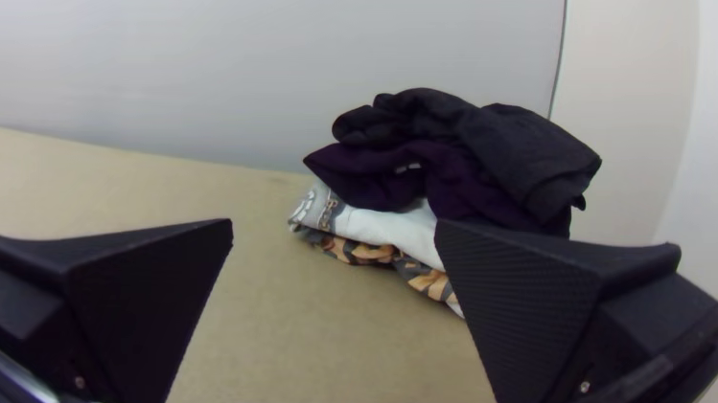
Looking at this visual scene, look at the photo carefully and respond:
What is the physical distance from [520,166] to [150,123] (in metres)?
0.610

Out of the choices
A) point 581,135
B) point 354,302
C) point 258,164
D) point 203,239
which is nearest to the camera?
point 203,239

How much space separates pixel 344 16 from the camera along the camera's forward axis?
516mm

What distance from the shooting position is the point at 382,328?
10.71 inches

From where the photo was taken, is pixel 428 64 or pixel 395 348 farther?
pixel 428 64

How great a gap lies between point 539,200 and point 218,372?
0.852 feet

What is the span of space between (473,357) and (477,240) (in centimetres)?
21.7

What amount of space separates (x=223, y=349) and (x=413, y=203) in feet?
0.733

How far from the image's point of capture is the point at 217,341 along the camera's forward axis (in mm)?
222

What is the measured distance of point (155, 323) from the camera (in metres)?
0.064

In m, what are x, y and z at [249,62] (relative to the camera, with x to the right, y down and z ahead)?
(-0.193, -0.241, 0.520)

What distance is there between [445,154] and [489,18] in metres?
0.473

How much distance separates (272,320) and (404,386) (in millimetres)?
119

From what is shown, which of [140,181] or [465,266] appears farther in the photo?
[140,181]

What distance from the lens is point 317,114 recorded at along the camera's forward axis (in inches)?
22.89

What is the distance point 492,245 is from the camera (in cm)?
7.8

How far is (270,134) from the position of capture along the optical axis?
1.902 feet

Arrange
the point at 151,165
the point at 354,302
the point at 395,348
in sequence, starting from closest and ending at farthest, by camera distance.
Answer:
the point at 395,348 → the point at 354,302 → the point at 151,165

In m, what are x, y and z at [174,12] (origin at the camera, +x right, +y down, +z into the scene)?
(-0.333, -0.329, 0.452)

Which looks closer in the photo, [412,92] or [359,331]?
[359,331]

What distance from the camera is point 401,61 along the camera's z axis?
22.35 inches

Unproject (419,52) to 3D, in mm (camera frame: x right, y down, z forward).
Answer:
(118, -276, 566)

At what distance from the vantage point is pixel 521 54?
60.2 cm
